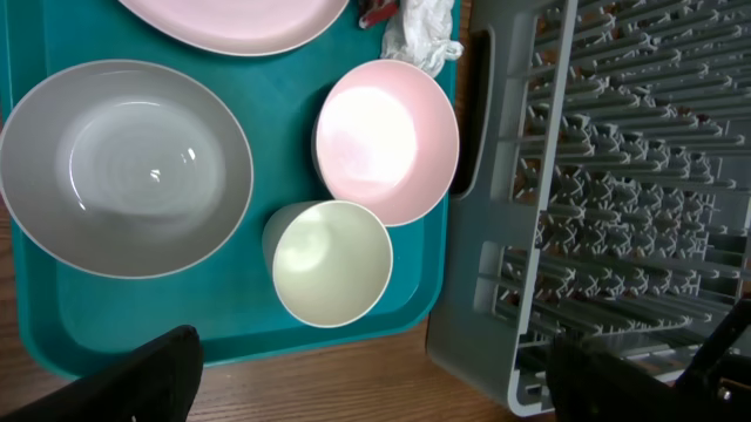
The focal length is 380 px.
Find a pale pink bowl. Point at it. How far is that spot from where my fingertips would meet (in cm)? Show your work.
Where the fingertips would meet: at (372, 346), depth ≈ 9.5 cm
Pale pink bowl: at (387, 130), depth ≈ 32.4 cm
Ahead = object depth - fingertip depth = 32.4 - 9.5 = 22.9 cm
Right of the fingertips ≈ 1.0 cm
Down from the fingertips ≈ -10.3 cm
Total distance = √(ahead² + right² + down²) = √(22.9² + 1.0² + (-10.3)²) = 25.1 cm
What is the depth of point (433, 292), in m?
0.36
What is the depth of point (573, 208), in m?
0.32
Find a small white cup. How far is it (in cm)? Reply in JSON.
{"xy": [326, 240], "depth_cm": 30.3}
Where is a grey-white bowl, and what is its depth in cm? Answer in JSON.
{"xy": [126, 162], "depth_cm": 24.1}
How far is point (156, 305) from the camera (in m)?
0.26
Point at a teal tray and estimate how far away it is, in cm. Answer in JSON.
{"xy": [89, 315], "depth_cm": 24.4}
